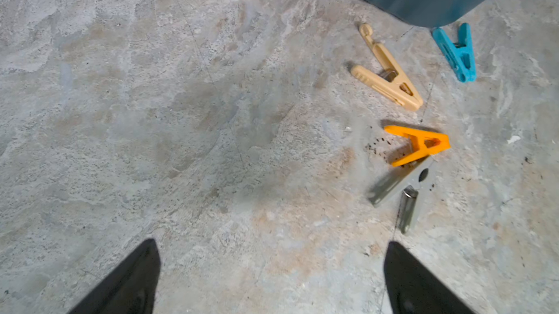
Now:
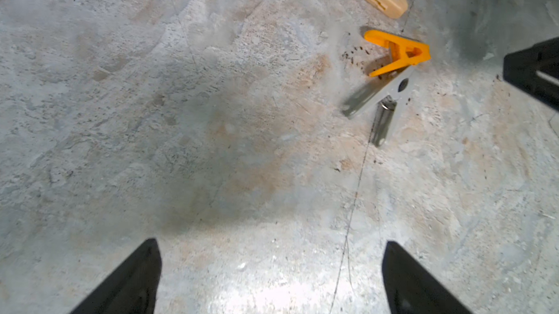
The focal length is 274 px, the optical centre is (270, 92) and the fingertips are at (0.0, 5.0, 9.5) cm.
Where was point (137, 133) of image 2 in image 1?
[199, 220]
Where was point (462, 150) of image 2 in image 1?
[494, 236]
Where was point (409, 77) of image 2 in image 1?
[429, 166]
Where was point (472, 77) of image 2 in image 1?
[498, 161]
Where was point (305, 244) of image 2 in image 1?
out of view
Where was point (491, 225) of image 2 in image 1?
out of view
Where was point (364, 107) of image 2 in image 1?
[389, 195]
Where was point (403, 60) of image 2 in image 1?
[422, 151]
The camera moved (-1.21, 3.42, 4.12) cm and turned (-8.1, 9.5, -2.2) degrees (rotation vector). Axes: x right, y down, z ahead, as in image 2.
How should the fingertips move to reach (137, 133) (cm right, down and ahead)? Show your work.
Same point in image 1: (199, 220)
Lens distortion: small, but non-square pixels can throw off triangulation
Depth by eye ≈ 15.3 cm
Right of the camera = (x - centre x) · depth / focal length = (137 - 270) · 15.3 / 274 = -7.4 cm
Down from the camera = (y - centre y) · depth / focal length = (133 - 92) · 15.3 / 274 = 2.3 cm
From the fingertips = (right, down, depth) - fingertips = (-7.4, 2.3, 15.3) - (0.0, 5.0, 9.5) = (-7.4, -2.7, 5.8) cm
If I closed now, would that point be between the fingertips? no
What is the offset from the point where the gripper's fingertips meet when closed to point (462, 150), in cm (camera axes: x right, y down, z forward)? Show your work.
Same point in image 1: (494, 236)
Lens distortion: small
With the camera's turn undone = (494, 236) rotated by (8.1, -9.5, 2.2) degrees = (413, 184)
Disparity in x = 413 - 462 = -49 px
Pixels from centre = 413 - 270 = 143 px
Depth = (focal length · move right - pixels from centre · move ahead) / disparity = (274 · (-1.21) - 143 · 4.12) / (-49) = (-331.54 - 589.16) / (-49) = -920.7 / (-49) = 18.8 cm
Right of the camera ≈ 13.2 cm
Down from the camera ≈ 3.8 cm
From the fingertips = (right, down, depth) - fingertips = (13.2, 3.8, 18.8) - (0.0, 5.0, 9.5) = (13.2, -1.2, 9.3) cm
If I closed now, would that point be between the fingertips? no
